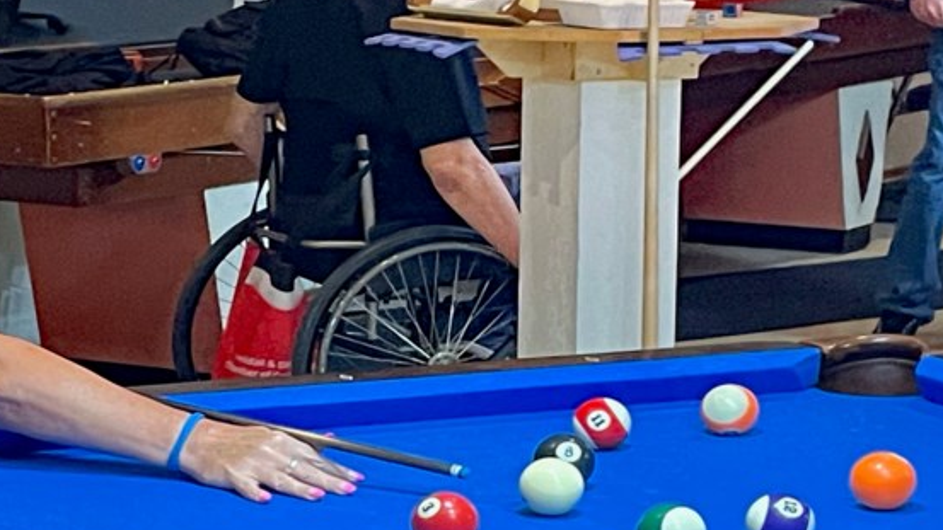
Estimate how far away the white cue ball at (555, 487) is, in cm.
213.1
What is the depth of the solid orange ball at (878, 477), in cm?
215.4
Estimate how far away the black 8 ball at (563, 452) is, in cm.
221.7
